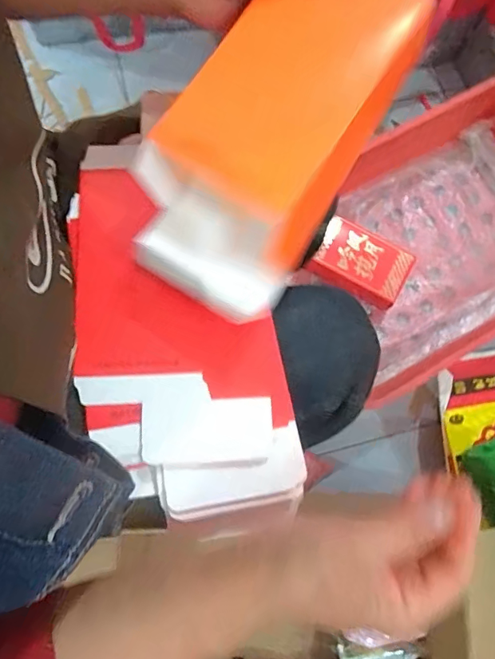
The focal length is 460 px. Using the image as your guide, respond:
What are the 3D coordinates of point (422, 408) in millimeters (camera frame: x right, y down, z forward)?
(293, 133, 772)

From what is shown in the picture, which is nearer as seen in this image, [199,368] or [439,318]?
[199,368]

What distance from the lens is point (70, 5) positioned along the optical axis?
11.66 inches

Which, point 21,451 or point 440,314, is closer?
point 21,451

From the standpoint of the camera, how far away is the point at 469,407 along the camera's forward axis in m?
0.776

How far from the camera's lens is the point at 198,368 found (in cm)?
33.6

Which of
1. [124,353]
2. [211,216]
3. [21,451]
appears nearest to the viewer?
[21,451]

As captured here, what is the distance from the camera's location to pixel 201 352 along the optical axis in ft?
1.112

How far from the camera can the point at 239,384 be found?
33.6 cm

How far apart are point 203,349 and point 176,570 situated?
14.5 centimetres

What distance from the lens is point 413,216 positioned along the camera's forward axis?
82.9cm

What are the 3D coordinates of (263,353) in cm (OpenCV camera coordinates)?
(1.1, 1.7, 33.9)

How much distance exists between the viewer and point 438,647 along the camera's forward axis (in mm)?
573

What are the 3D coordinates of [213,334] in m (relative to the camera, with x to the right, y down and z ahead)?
(-0.025, 0.004, 0.340)

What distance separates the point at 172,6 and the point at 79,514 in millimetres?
301

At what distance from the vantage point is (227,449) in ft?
1.053

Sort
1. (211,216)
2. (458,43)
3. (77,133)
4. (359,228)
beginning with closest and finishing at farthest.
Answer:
(211,216) < (77,133) < (359,228) < (458,43)

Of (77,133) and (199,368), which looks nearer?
(199,368)

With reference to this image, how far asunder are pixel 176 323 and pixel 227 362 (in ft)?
0.157

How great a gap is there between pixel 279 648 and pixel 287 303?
0.607 metres

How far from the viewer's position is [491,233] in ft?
2.729

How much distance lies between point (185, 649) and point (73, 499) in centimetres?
10.7

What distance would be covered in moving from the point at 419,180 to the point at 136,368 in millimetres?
700
